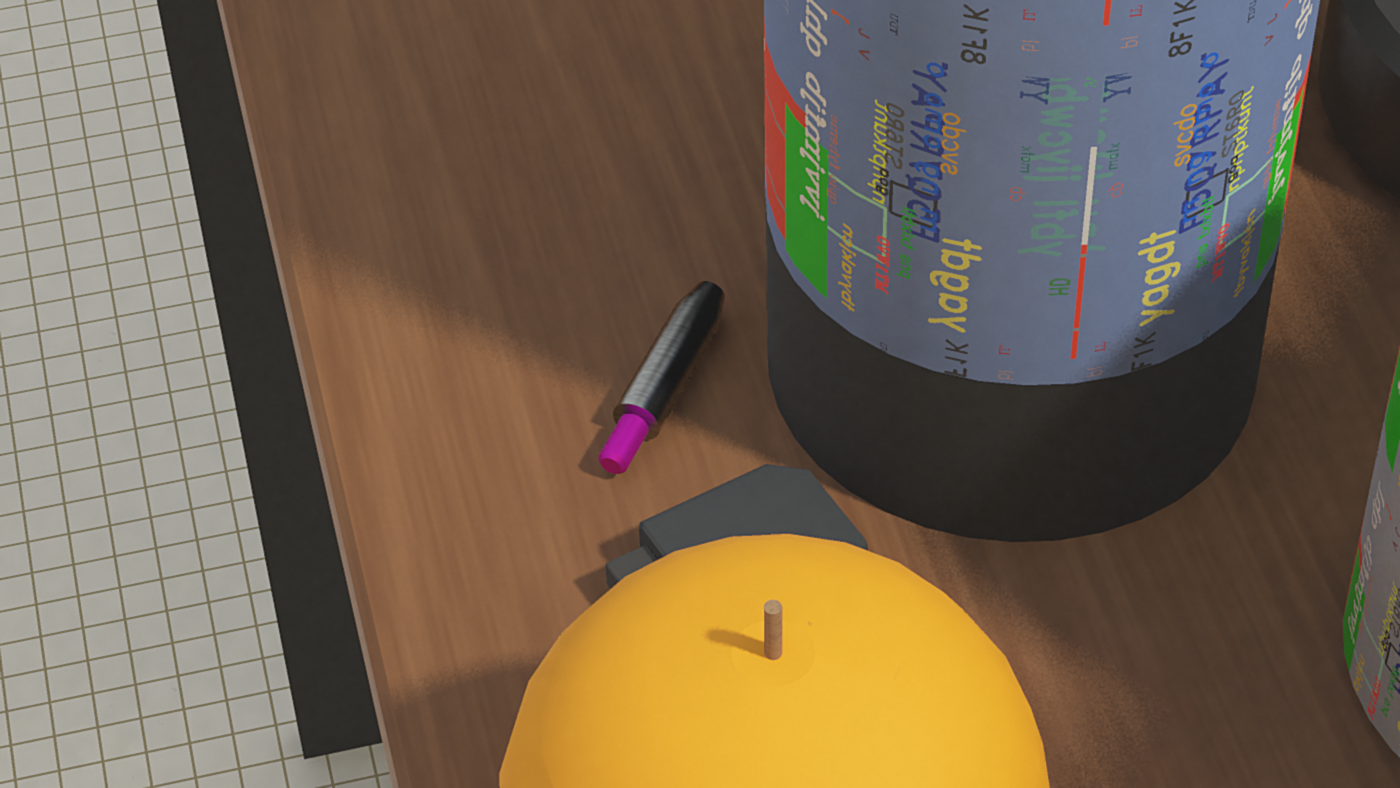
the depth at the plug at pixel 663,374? 0.557 m
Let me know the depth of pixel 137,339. 1.786 m
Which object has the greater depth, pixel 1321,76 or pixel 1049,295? pixel 1321,76
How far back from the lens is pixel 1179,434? 0.532 m
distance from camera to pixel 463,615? 0.533 m
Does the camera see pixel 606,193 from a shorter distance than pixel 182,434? yes
